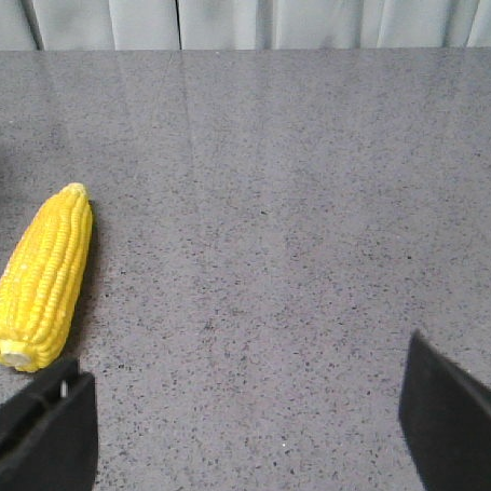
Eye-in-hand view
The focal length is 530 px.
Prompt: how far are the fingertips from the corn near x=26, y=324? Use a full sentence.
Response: From the end effector fingertips to the corn near x=26, y=324 it is 24.1 centimetres.

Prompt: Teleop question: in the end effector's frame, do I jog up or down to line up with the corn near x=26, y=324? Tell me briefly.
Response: Move down.

